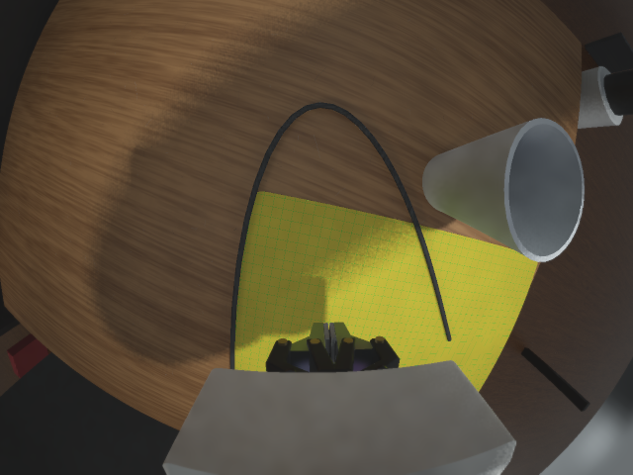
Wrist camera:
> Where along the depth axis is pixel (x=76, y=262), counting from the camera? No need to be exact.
About 209 mm.
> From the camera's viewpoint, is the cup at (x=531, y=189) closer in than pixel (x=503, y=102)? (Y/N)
Y.
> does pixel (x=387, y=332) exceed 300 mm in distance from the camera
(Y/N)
N.
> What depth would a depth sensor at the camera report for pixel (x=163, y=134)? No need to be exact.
About 189 mm.
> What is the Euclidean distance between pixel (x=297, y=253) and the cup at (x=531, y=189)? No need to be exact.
About 185 mm.
